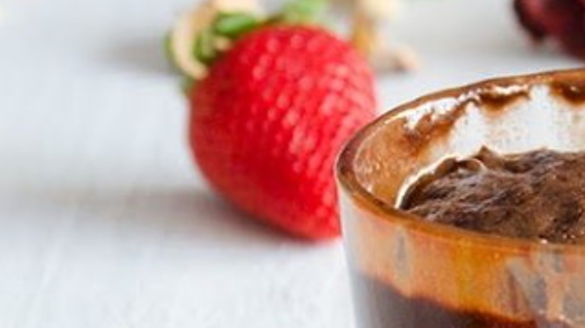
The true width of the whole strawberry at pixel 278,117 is 34 millimetres.
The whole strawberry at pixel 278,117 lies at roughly 627 millimetres from the camera.
